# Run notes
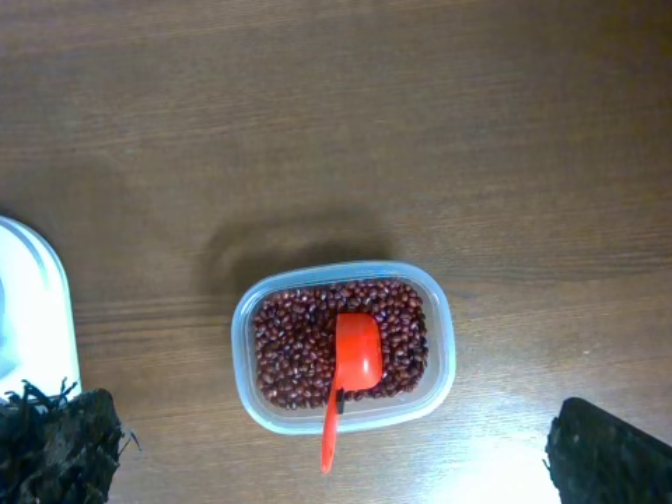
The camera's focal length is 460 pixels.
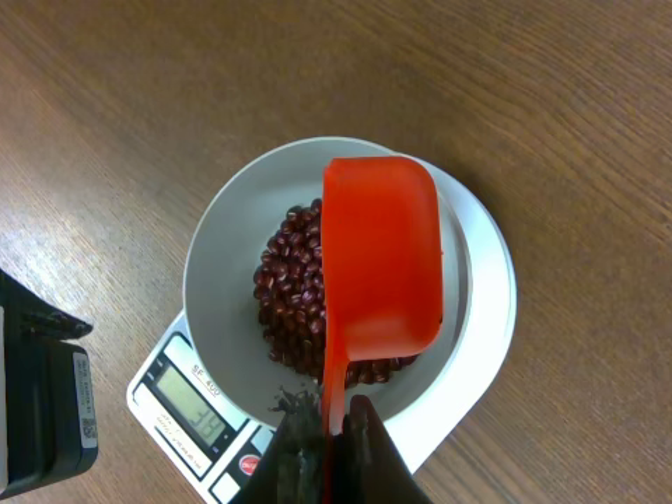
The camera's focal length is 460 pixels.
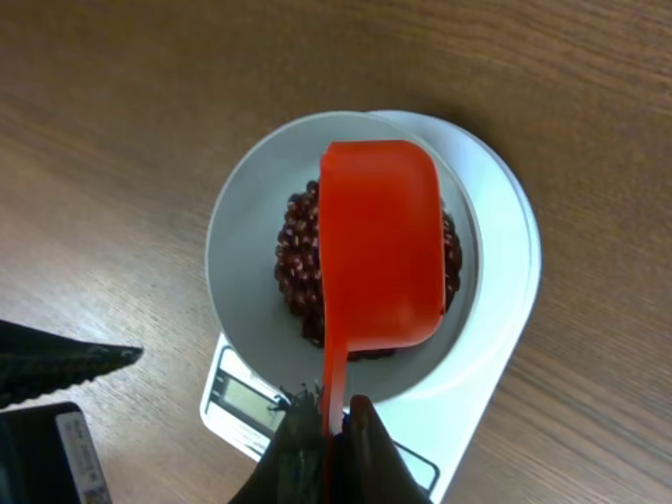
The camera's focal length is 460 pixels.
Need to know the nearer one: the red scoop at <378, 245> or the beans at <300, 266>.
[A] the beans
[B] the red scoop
B
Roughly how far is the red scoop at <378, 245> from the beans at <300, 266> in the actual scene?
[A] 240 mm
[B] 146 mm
B
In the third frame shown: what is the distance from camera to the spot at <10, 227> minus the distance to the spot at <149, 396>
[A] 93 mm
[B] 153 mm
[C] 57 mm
C
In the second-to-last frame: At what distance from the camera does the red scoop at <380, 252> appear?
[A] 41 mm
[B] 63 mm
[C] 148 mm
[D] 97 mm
D
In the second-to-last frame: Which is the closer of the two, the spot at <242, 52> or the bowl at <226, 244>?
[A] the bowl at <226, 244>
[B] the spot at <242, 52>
A
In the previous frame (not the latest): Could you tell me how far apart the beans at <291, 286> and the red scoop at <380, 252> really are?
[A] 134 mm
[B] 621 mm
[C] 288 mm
A
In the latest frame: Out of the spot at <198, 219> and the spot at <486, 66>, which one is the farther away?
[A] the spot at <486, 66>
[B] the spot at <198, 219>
B
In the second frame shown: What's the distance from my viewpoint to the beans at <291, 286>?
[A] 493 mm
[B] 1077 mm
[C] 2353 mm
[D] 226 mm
D
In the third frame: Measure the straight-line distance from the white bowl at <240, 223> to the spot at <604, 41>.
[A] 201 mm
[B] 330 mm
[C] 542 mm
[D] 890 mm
A
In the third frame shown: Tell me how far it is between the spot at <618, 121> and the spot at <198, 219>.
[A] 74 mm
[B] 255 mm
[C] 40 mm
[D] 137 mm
B
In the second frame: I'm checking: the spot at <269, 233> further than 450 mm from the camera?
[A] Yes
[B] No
B
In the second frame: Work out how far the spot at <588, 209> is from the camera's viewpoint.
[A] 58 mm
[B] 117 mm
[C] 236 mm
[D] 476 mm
C
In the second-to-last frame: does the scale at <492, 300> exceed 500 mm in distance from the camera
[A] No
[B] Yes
A
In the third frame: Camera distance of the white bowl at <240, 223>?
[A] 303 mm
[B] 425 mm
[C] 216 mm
C
